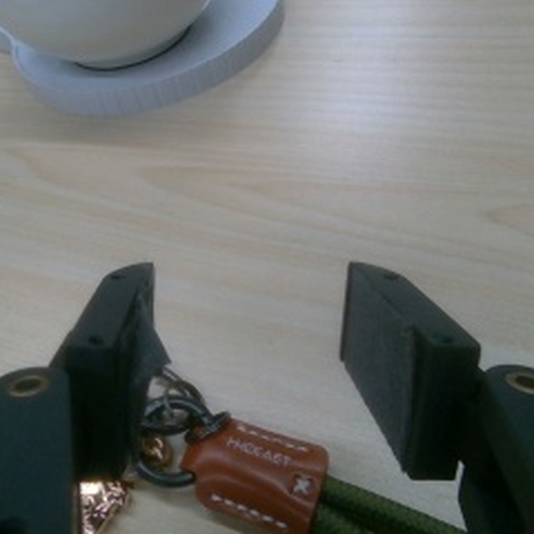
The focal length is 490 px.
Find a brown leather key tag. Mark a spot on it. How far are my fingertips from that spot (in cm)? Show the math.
Where the fingertips would meet: pixel (244, 294), depth ~ 11.2 cm
Brown leather key tag: pixel (261, 470), depth ~ 12.8 cm
Ahead = object depth - fingertip depth = 12.8 - 11.2 = 1.6 cm
Right of the fingertips ~ 0.6 cm
Down from the fingertips ~ 4.7 cm
Straight-line distance = sqrt(ahead**2 + right**2 + down**2) = sqrt(1.6**2 + 0.6**2 + 4.7**2) = 5.0 cm
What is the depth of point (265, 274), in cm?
18.0
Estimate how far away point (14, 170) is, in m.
0.251
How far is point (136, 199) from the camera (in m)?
0.218
